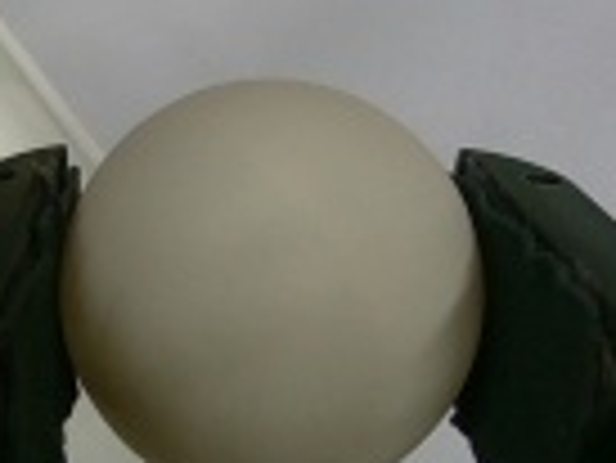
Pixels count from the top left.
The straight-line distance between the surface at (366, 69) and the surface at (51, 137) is 9 cm.
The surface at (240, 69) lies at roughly 29 cm from the camera.
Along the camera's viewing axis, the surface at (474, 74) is 29 cm out.
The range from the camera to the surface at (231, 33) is 29 cm.
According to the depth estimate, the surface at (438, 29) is 29 cm from the camera.
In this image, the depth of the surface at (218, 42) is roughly 29 cm.
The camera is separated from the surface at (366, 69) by 29 cm.
